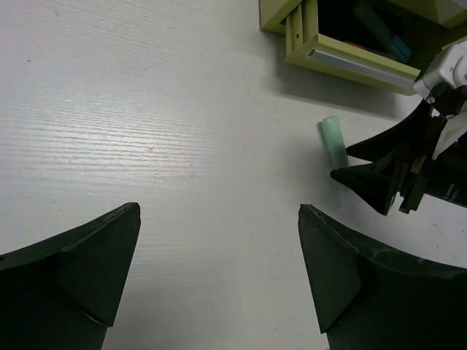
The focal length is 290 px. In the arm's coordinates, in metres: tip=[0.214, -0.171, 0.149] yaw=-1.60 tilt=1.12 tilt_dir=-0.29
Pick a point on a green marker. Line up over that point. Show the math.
Green marker: at (330, 124)
Spot straight below the gripper: (153, 216)
Error right in the picture ≈ 0.213 m
Error up in the picture ≈ 0.121 m
Picture right, in the arm's axes = (cos(yaw), sin(yaw)) = (cos(-1.60), sin(-1.60)) = (-0.029, -1.000)
Picture up, in the arm's axes = (-sin(yaw), cos(yaw)) = (1.000, -0.029)
Move = error right * picture right + error up * picture up = 0.213 * (-0.029, -1.000) + 0.121 * (1.000, -0.029) = (0.115, -0.217) m
New position = tip + move = (0.214, -0.171) + (0.115, -0.217) = (0.329, -0.388) m
Length of the move = sqrt(0.115^2 + (-0.217)^2) = 0.246 m
Lined up before moving (within 0.02 m)? 0.246 >= 0.02, so no
